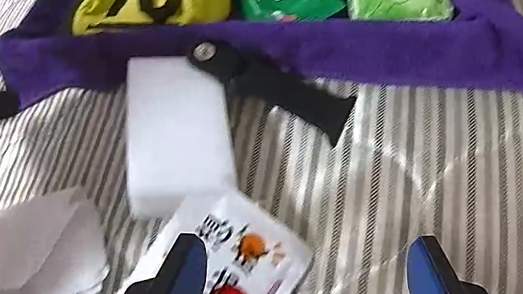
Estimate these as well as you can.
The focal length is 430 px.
On which side should I place a label so it stays clear of the white sponge block seen at (177, 141), right or left?
(1) right
(2) left
-> 1
If you read the photo like a line of Hebrew text, does the white sponge block seen at (177, 141) come after or before the middle?
(1) after
(2) before
-> 1
With pixel x growing to the right, is the x of the fruit-printed packet seen at (229, 274) minus the x of the folded white tissue positive or negative?
(1) negative
(2) positive
-> 2
From the camera's view, the space between the folded white tissue and the fruit-printed packet seen at (229, 274) lies on which side of the fruit-printed packet seen at (229, 274), left or right?
(1) right
(2) left
-> 2
If the camera had to face away from the purple towel seen at (410, 64), which way would it rotate, left or right?
(1) left
(2) right
-> 1
